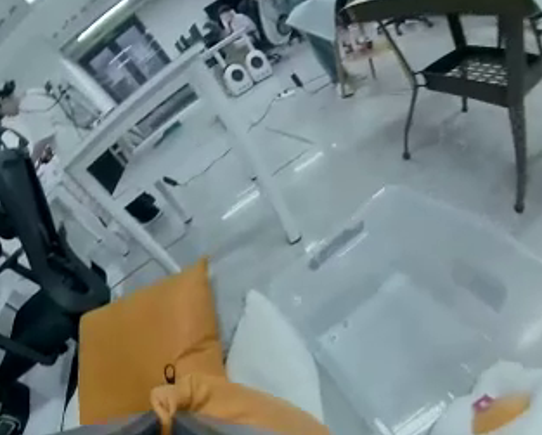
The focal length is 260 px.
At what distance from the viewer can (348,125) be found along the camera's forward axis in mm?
1755

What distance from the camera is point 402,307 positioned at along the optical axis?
76.8 cm

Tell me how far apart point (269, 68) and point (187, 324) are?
4.200 metres

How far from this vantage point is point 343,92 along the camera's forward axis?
2.133m

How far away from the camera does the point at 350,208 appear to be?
1.187 metres

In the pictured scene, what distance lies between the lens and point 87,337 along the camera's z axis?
1.984 feet

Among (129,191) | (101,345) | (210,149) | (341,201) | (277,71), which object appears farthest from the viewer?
(277,71)

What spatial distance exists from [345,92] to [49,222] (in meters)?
2.189

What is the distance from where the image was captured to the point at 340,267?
72.9cm

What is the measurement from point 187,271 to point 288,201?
86.4 cm

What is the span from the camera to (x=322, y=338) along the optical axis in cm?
77.8

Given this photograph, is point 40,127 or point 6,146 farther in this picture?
point 40,127

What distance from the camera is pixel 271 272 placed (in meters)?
1.076

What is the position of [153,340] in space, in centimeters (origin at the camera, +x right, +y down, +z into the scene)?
(-26.0, 28.2, 51.6)

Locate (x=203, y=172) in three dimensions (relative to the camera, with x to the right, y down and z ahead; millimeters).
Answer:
(-556, -400, 2261)

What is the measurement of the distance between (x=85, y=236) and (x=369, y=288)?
104.65 inches

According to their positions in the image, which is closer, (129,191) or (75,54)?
(129,191)

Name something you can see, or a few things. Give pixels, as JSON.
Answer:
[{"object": "small egg-shaped plush", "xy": [501, 425]}, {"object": "smaller orange pillow", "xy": [241, 406]}, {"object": "clear storage bin", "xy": [442, 309]}]
